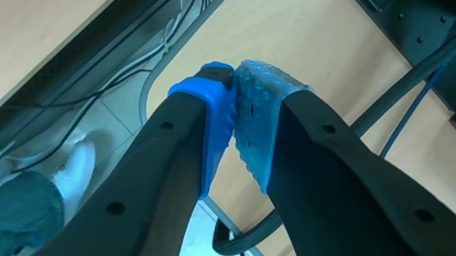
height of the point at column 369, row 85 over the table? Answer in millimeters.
It's 0 mm up.
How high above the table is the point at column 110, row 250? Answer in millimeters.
Its height is 376 mm.
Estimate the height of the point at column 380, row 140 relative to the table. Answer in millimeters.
It's 0 mm up.
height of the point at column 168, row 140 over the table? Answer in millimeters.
Its height is 350 mm.
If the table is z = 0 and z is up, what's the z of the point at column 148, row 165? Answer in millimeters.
It's 358 mm up.
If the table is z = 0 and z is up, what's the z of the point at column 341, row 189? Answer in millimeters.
It's 357 mm up.
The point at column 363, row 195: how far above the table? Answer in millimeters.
Its height is 364 mm.
